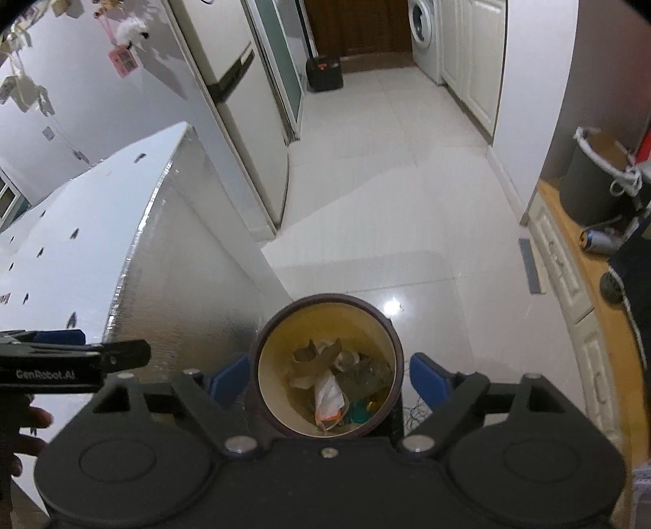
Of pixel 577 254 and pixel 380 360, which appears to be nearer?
pixel 380 360

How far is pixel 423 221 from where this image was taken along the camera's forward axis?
1193 mm

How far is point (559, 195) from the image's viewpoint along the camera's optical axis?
0.826m

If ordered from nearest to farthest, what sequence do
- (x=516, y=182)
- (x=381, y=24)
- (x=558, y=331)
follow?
(x=558, y=331), (x=516, y=182), (x=381, y=24)

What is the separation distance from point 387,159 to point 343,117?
54.5cm

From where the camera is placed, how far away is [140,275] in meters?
0.334

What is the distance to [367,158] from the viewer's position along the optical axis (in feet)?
4.766

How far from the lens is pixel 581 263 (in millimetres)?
712

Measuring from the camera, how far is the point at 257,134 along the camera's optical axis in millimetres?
1071

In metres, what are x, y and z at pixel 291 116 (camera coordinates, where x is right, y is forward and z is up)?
(-0.232, 1.534, 0.940)

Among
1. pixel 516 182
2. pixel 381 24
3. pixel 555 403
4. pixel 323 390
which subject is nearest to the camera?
pixel 555 403

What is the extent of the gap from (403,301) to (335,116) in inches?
52.24

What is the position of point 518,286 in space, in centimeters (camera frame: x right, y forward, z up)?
(69.5, 97.5, -1.6)

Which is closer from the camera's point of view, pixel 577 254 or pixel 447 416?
pixel 447 416

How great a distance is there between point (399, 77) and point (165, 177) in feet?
7.359

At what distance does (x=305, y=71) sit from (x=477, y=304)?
199.5cm

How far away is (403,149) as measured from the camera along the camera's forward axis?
1448 millimetres

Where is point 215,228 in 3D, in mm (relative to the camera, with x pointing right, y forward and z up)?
(-225, 547, 102)

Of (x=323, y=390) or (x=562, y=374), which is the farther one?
(x=562, y=374)

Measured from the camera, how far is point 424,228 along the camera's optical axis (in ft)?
3.866

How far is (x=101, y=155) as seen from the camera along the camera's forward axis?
0.800 metres

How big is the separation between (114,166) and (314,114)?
1.616 m

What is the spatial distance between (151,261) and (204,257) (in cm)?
14.2
